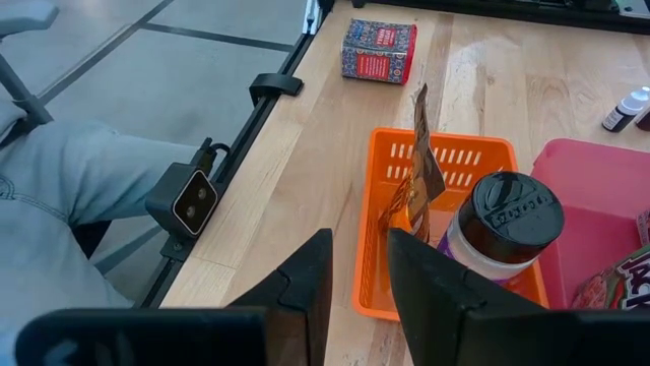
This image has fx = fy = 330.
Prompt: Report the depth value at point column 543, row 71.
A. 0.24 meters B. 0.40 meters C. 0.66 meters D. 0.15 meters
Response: B

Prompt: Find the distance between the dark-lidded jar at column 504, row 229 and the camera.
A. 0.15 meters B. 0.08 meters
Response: A

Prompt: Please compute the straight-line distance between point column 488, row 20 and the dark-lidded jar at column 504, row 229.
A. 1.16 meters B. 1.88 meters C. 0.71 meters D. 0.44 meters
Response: D

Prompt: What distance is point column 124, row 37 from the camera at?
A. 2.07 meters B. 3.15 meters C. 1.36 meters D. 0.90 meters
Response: A

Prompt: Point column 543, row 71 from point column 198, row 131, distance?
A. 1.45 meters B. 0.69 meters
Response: A

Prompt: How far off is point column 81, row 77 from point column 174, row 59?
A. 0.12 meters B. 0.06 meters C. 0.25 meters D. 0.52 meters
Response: D

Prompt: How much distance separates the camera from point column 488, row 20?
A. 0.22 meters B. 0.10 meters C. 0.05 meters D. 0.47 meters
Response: D

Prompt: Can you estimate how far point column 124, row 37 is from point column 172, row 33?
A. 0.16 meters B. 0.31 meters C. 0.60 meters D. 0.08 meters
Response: B

